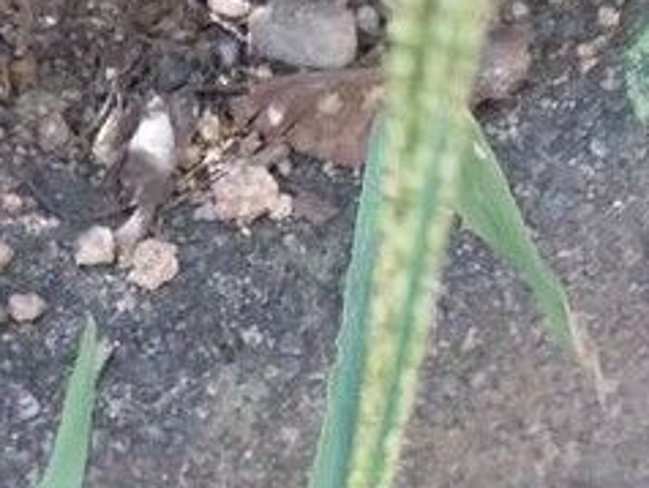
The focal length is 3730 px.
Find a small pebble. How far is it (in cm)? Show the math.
Location: (304, 31)
Edge pixels: (249, 25), (355, 39)
Apparent size = √((355 - 249)² + (39 - 25)²) = 107 px
Actual size ≈ 2.1 cm
Depth = focal length · actual size / apparent size = 3730 · 2.1 / 107 = 73.2 cm
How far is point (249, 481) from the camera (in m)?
0.721
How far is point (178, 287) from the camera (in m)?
0.725
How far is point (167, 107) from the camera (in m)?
0.739
